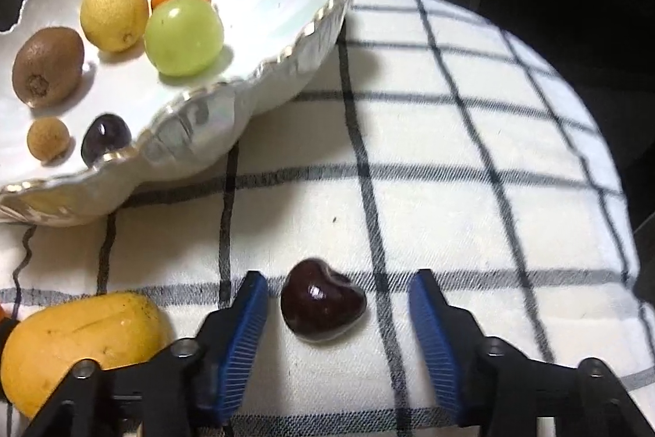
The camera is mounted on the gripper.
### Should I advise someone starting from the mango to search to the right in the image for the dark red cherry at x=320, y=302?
Yes

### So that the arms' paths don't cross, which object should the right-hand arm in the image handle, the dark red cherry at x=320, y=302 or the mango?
The dark red cherry

